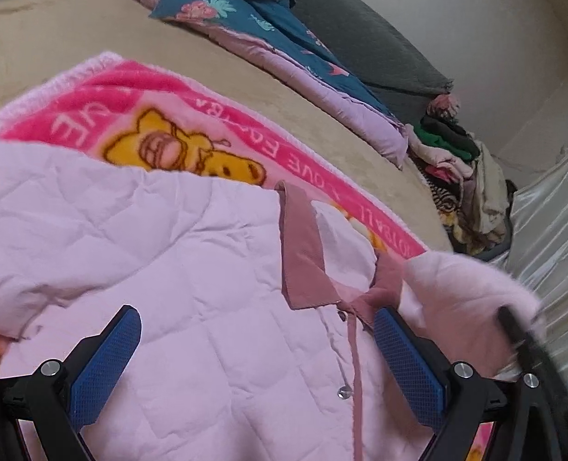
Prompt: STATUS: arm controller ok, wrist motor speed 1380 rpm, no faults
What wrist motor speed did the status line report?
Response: The wrist motor speed was reported as 1380 rpm.

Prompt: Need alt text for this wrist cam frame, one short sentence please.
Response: A pale pink garment with a dusty-rose collar lies spread on a bright pink cartoon blanket, with gripper parts in the foreground.

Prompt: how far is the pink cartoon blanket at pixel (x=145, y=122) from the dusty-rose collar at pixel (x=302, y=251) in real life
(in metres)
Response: ~0.280m

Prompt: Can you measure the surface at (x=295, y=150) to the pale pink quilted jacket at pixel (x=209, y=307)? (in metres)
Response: ~0.409m

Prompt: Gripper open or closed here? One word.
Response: Open

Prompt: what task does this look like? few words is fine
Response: Handling or folding laundry

